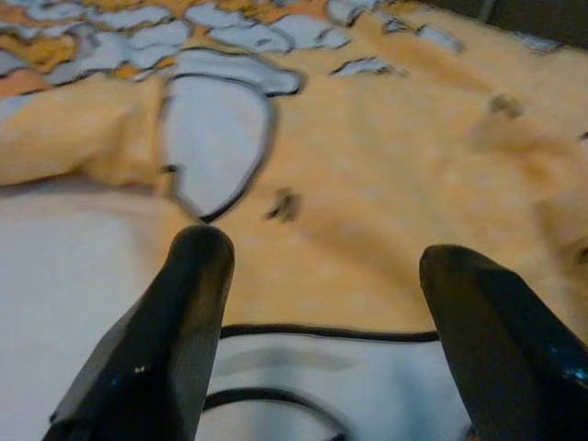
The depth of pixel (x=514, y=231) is 26.3 cm.
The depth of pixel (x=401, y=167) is 26.3 cm.
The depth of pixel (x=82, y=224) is 26.4 cm.
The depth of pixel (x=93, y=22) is 56.2 cm.
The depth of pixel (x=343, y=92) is 28.6 cm.
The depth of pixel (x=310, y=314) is 20.9 cm.
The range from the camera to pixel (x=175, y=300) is 6.9 cm.
